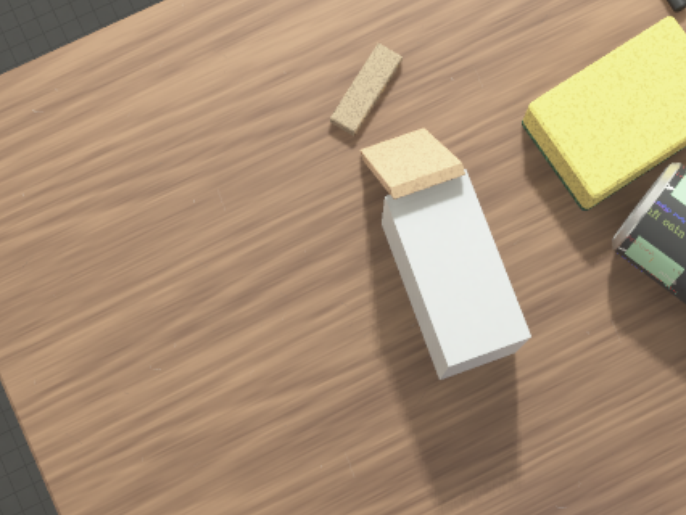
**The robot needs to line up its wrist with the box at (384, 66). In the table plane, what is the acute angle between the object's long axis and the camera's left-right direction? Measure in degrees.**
59

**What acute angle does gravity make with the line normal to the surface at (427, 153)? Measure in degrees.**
60

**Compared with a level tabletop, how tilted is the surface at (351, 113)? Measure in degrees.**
1

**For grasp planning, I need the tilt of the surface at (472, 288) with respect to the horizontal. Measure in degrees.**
0

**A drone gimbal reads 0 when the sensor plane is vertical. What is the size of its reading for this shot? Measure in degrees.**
79

